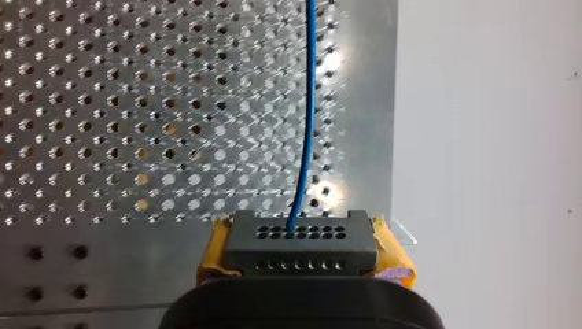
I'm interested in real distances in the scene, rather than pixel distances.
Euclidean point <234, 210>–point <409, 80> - 21 cm
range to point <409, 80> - 39 cm
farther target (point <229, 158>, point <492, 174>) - Point <492, 174>
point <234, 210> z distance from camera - 34 cm
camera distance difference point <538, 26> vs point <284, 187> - 7 cm
